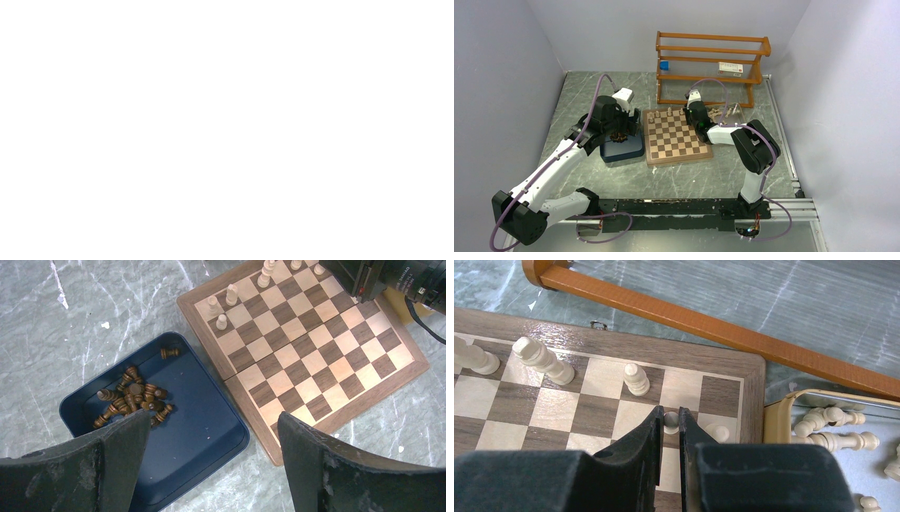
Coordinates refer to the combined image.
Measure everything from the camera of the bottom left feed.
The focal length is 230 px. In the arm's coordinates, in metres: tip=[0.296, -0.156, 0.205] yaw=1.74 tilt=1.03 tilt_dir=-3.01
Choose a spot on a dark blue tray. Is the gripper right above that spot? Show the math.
Dark blue tray: pixel (205, 412)
Spot straight below the gripper: (210, 417)
Gap right in the picture ≈ -0.009 m
Gap up in the picture ≈ 0.008 m
Picture right, in the arm's axes = (cos(yaw), sin(yaw)) = (cos(1.74), sin(1.74)) = (-0.168, 0.986)
Picture up, in the arm's axes = (-sin(yaw), cos(yaw)) = (-0.986, -0.168)
Move = gap right × picture right + gap up × picture up = -0.009 × (-0.168, 0.986) + 0.008 × (-0.986, -0.168) = (-0.006, -0.010) m
Target = tip + move = (0.296, -0.156) + (-0.006, -0.010) = (0.290, -0.166) m
Distance to move = √((-0.006)² + (-0.010)²) = 0.012 m
Lined up (within 0.02 m)? 0.012 < 0.02, so yes
